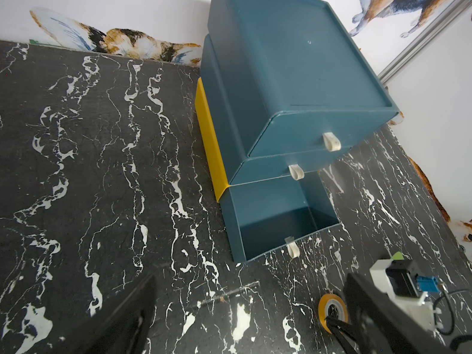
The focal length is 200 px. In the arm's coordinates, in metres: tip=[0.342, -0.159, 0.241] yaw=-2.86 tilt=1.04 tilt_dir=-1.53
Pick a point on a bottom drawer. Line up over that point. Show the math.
Bottom drawer: at (273, 210)
Where the gripper would land: (190, 290)
Gap right in the image ≈ 0.132 m
Gap up in the image ≈ 0.123 m
Image right, in the arm's axes = (cos(yaw), sin(yaw)) = (cos(-2.86), sin(-2.86)) = (-0.961, -0.278)
Image up, in the arm's axes = (-sin(yaw), cos(yaw)) = (0.278, -0.961)
Move = gap right × image right + gap up × image up = 0.132 × (-0.961, -0.278) + 0.123 × (0.278, -0.961) = (-0.093, -0.155) m
New position = tip + move = (0.342, -0.159) + (-0.093, -0.155) = (0.249, -0.314) m
Length of the move = √((-0.093)² + (-0.155)²) = 0.181 m
Lined up already (within 0.02 m)? 0.181 ≥ 0.02, so no
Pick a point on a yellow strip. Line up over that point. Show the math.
Yellow strip: at (201, 105)
Where the gripper would land: (190, 290)
Gap right in the image ≈ -0.026 m, after correcting for the viewing angle (in raw pixels, the point is right of the landing spot)
Gap up in the image ≈ 0.266 m
Image right, in the arm's axes = (cos(yaw), sin(yaw)) = (cos(-2.86), sin(-2.86)) = (-0.961, -0.278)
Image up, in the arm's axes = (-sin(yaw), cos(yaw)) = (0.278, -0.961)
Move = gap right × image right + gap up × image up = -0.026 × (-0.961, -0.278) + 0.266 × (0.278, -0.961) = (0.099, -0.248) m
New position = tip + move = (0.342, -0.159) + (0.099, -0.248) = (0.441, -0.407) m
Length of the move = √(0.099² + (-0.248)²) = 0.267 m
Lined up already (within 0.02 m)? 0.267 ≥ 0.02, so no
